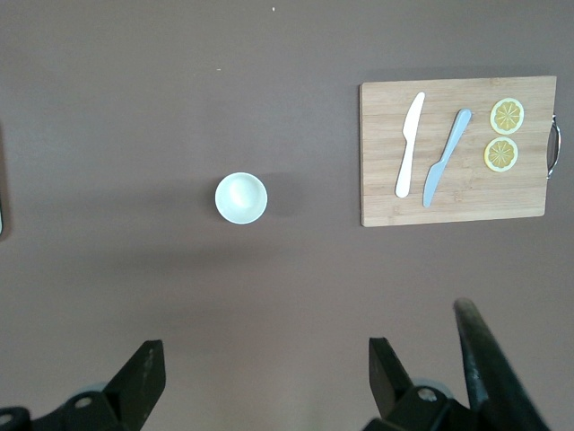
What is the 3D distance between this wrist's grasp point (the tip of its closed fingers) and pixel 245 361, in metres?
0.528

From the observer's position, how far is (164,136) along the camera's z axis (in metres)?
0.567

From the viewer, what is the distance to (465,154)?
1.921 feet

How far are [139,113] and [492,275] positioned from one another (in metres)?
0.684

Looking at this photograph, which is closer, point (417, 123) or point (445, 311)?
point (417, 123)

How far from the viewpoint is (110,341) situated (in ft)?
2.040

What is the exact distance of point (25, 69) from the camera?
53.8 cm

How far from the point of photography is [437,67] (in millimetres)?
570

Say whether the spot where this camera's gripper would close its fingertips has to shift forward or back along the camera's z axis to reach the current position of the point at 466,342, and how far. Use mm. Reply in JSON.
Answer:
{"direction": "back", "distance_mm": 23}

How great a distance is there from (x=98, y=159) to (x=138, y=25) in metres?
0.221

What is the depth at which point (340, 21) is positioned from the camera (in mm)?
550

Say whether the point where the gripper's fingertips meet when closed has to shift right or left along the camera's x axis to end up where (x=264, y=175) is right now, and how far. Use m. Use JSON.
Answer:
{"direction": "left", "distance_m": 0.031}

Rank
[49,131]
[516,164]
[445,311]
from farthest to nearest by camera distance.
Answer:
[445,311]
[516,164]
[49,131]

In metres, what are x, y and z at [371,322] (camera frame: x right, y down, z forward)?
(0.154, 0.197, 0.644)

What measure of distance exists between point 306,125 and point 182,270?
328mm

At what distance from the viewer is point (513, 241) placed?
63.1 cm

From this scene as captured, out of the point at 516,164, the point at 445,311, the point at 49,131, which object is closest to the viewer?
the point at 49,131

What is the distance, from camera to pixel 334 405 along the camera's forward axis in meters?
0.670

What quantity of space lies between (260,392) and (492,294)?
47.6 centimetres

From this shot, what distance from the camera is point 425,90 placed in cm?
56.2

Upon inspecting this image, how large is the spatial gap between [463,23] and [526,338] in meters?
0.590

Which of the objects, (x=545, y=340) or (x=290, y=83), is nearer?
(x=290, y=83)

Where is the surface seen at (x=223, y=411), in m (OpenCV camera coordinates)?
(-0.125, 0.372, 0.659)

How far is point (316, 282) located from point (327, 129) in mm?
267

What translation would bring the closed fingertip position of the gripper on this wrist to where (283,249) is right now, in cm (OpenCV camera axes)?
(0.2, -0.3, 44.7)

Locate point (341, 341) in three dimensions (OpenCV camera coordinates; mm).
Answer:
(98, 233, 647)

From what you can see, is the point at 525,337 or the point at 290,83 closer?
the point at 290,83
